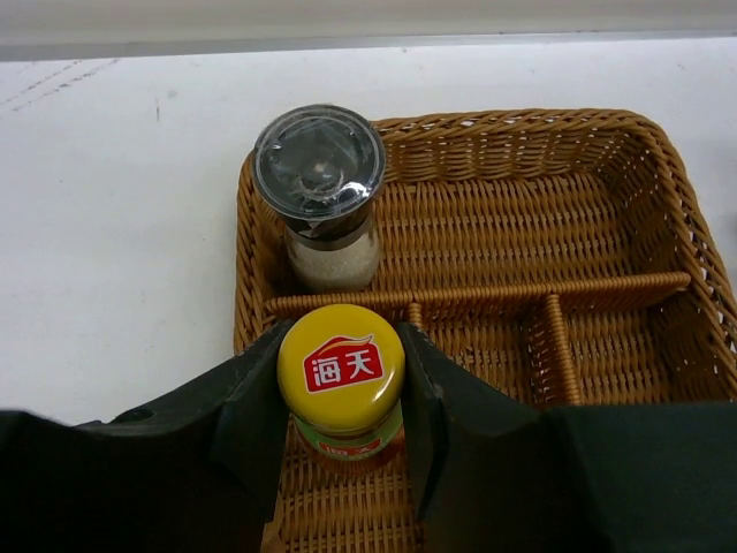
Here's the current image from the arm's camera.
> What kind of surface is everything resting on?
A plain white surface
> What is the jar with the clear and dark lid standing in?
A brown wicker basket
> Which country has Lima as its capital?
Lima is the capital of Peru.
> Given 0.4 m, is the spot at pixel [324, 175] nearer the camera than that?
yes
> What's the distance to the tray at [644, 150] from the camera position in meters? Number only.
0.306
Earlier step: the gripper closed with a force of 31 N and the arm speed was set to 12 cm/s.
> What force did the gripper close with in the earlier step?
The gripper closed with a force of 31 N.
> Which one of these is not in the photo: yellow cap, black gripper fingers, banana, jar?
Banana
